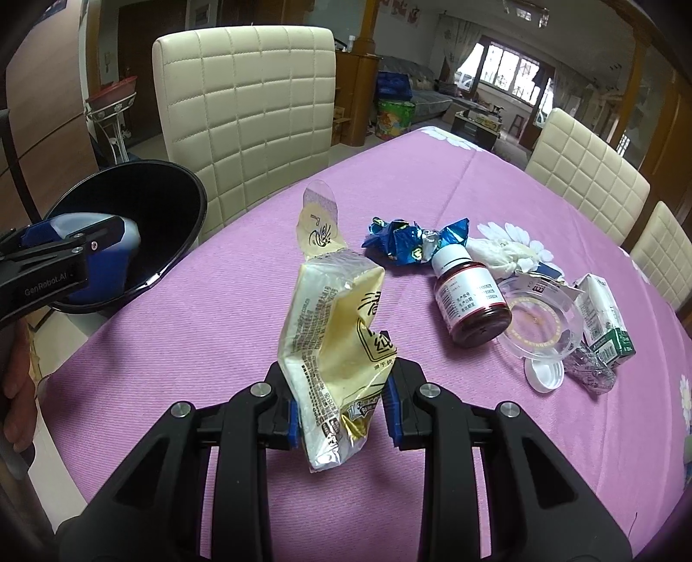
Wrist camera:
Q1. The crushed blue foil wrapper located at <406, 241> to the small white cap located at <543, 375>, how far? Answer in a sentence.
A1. The distance of the crushed blue foil wrapper located at <406, 241> from the small white cap located at <543, 375> is about 153 mm.

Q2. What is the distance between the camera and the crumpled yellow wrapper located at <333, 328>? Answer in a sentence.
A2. Measured from the camera, the crumpled yellow wrapper located at <333, 328> is 85 mm away.

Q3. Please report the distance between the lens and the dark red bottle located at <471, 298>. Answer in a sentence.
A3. The range from the camera to the dark red bottle located at <471, 298> is 149 mm.

